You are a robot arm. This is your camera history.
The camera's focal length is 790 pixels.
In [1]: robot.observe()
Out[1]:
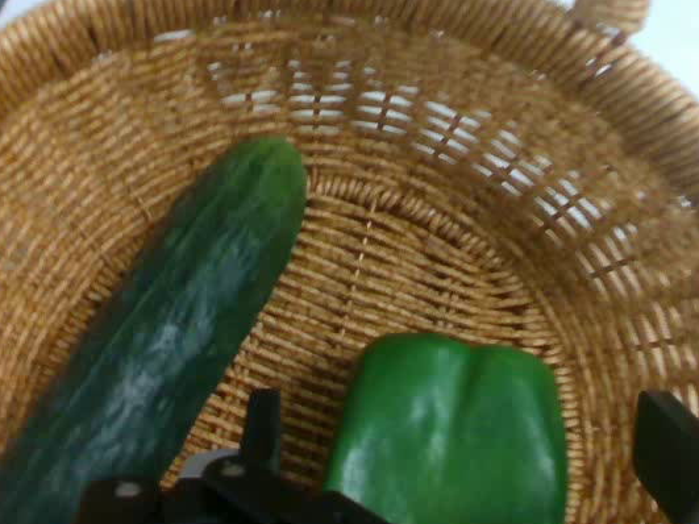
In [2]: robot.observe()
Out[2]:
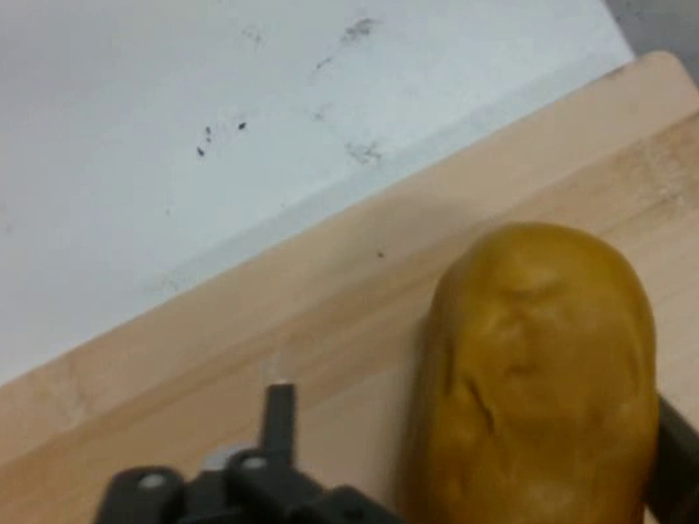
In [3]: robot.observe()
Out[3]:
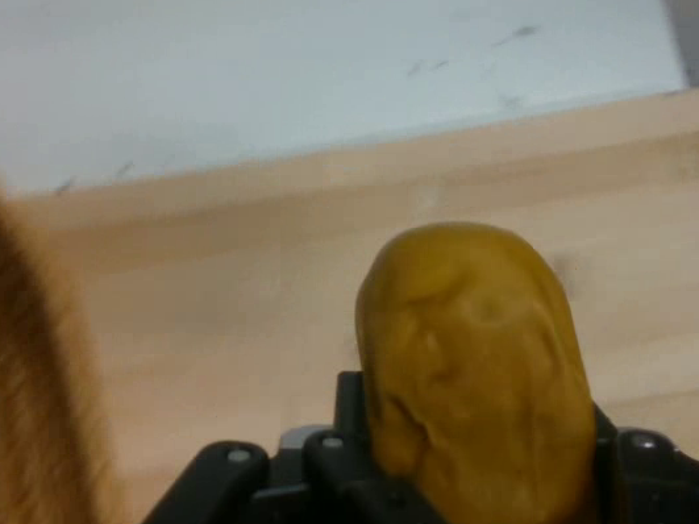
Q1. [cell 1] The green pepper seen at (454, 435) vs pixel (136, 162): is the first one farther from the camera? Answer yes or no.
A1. no

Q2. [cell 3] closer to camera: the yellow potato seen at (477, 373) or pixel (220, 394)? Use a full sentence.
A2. Comparing the yellow potato seen at (477, 373) with pixel (220, 394), the nearer to the camera is the yellow potato seen at (477, 373).

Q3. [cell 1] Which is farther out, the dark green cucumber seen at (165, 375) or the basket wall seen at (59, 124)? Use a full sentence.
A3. For the dark green cucumber seen at (165, 375) versus the basket wall seen at (59, 124), the deeper object is the basket wall.

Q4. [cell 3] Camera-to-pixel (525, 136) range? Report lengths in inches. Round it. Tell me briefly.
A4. Measured from the camera, pixel (525, 136) is 15 inches away.

